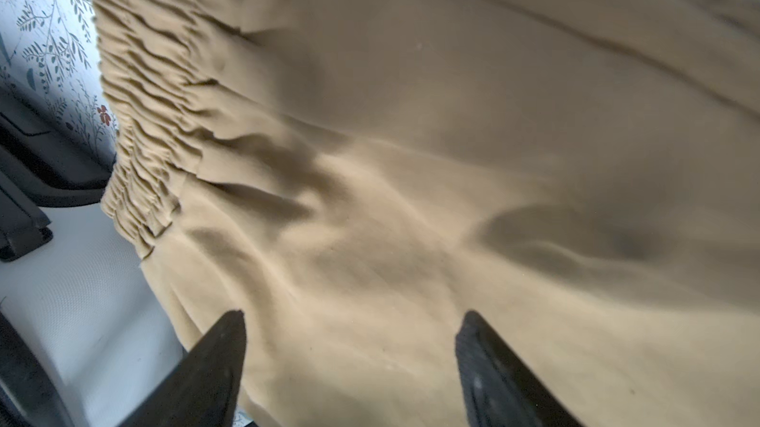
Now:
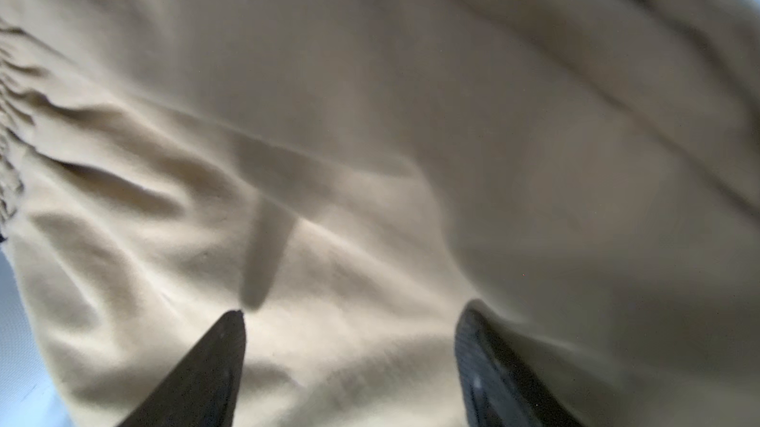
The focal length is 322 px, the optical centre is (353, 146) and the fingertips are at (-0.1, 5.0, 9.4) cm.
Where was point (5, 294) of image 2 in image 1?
[77, 251]
